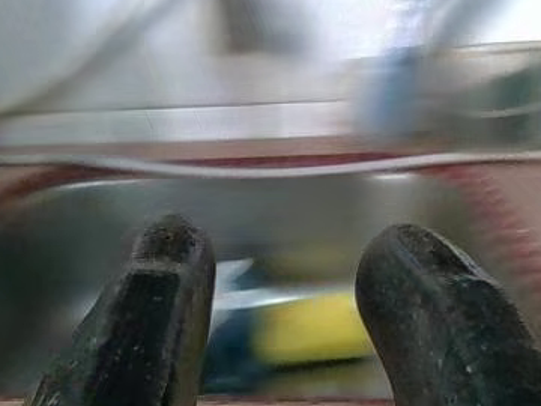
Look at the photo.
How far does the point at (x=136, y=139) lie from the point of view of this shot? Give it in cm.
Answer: 64.2 centimetres.
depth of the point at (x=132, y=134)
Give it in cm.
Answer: 64.0 centimetres.
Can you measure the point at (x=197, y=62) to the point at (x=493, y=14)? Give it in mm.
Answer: 289 millimetres.
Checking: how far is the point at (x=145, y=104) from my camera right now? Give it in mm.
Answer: 627 millimetres.
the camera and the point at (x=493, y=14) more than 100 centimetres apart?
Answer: No.
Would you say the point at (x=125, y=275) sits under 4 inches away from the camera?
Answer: Yes.
